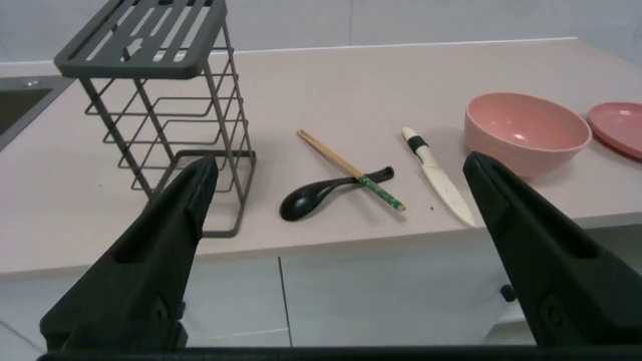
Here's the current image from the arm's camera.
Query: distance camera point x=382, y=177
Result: About 0.433m from the camera.
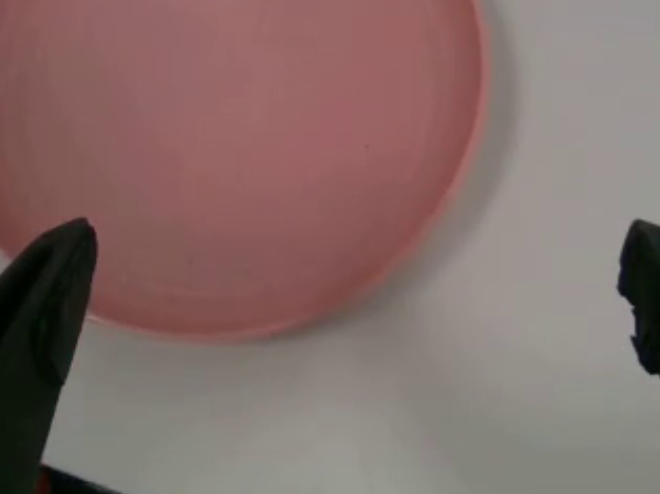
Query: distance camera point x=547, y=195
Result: About 0.217m from the camera.
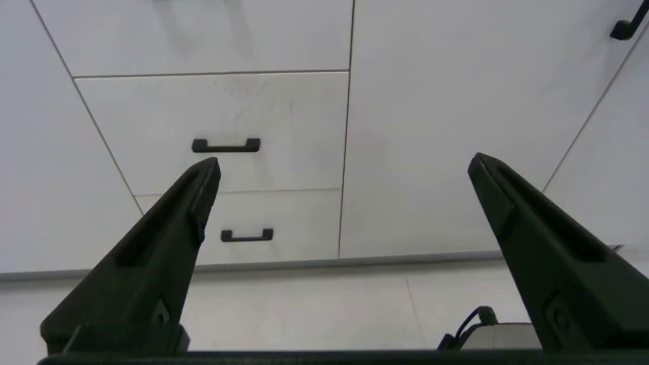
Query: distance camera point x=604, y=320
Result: About 0.069m from the camera.
